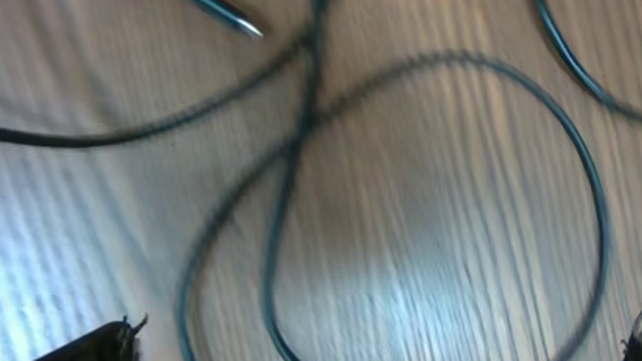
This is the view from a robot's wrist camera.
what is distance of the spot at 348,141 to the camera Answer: 217 millimeters
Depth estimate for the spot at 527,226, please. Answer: 220 millimeters
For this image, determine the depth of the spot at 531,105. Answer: 218 millimeters
